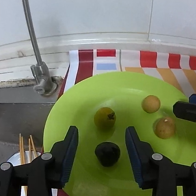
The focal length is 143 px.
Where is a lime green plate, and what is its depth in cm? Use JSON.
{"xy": [126, 89], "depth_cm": 23.6}
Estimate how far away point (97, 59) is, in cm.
30.8
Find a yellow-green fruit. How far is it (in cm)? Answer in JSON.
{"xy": [104, 117], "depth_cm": 17.3}
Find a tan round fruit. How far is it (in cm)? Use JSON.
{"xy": [150, 103], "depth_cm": 19.5}
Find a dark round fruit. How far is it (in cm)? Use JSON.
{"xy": [107, 154], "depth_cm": 13.5}
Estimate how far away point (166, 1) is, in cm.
23.6
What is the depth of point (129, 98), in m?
0.226
